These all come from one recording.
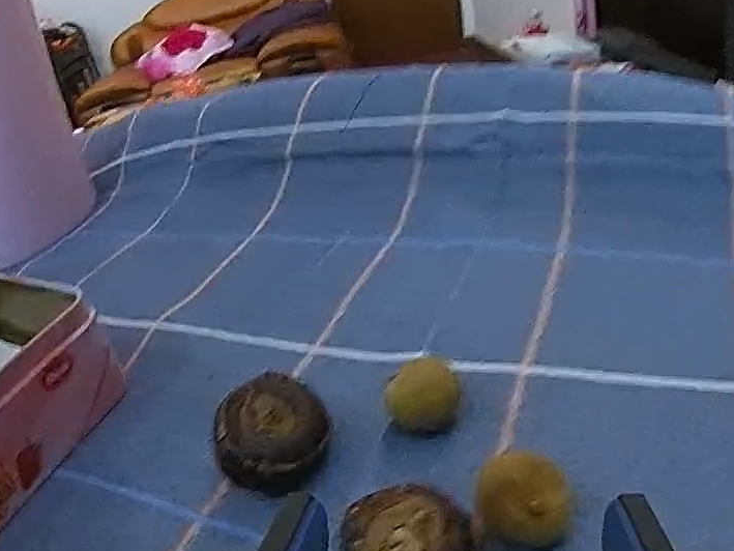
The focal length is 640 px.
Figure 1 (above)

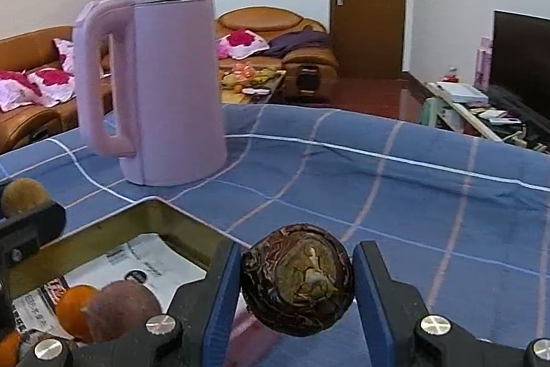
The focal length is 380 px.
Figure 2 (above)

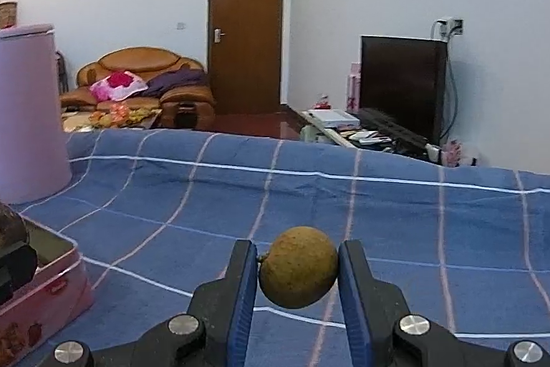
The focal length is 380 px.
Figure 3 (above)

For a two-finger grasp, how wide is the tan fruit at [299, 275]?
0.022 meters
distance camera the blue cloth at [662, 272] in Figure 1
0.283 meters
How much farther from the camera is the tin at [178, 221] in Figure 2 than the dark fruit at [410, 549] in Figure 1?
0.137 meters
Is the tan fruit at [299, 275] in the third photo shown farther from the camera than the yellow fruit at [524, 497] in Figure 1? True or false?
False
